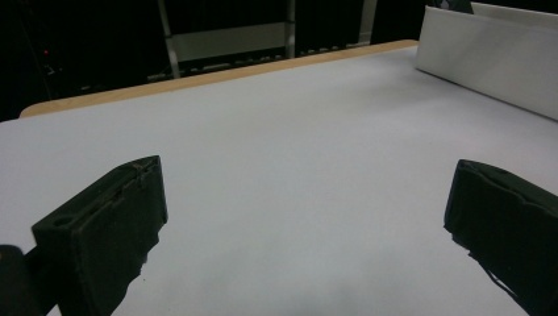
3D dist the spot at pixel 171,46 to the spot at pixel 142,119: 141.8 cm
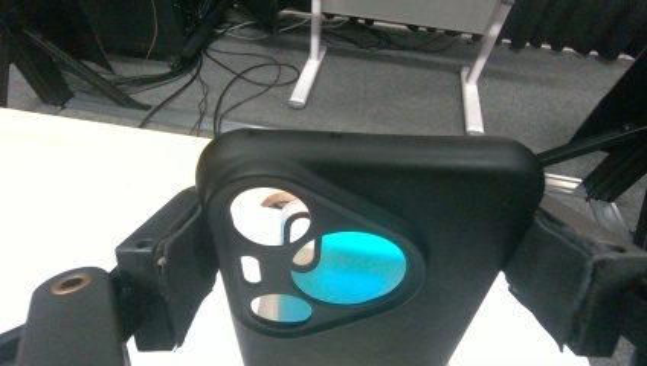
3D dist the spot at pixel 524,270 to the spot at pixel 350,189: 4.8 cm
